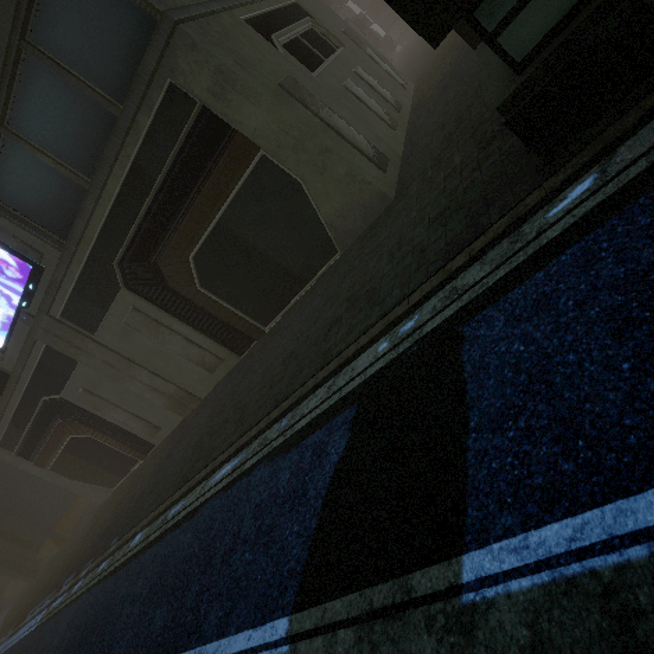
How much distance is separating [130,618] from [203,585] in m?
3.50

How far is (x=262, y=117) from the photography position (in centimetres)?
1001

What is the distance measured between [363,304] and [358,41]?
1466 cm

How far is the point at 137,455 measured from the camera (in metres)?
21.8

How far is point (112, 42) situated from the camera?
32.2 ft

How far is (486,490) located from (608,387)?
1223 millimetres

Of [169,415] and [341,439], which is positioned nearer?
[341,439]

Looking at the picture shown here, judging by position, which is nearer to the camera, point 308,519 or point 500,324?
point 500,324

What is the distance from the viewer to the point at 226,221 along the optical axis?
1224 cm

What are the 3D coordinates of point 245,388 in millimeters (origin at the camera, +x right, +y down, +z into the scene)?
(-2152, 1607, 12591)

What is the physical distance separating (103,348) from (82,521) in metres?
17.6

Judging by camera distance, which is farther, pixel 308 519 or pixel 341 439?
pixel 341 439

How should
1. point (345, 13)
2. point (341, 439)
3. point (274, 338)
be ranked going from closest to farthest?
point (341, 439) < point (274, 338) < point (345, 13)

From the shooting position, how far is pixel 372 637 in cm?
381

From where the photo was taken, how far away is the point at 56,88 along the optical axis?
35.5ft

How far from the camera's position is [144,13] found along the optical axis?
9.24 meters

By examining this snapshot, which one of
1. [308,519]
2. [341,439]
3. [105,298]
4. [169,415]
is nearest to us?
[308,519]

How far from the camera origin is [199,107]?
1020 cm

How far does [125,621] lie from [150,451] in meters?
12.1

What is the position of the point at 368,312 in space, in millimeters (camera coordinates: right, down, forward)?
(746, -287, 7824)

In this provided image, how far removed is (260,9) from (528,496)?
14.7m

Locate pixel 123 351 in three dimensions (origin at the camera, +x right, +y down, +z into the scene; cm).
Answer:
(-722, 76, 1687)

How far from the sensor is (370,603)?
403 centimetres
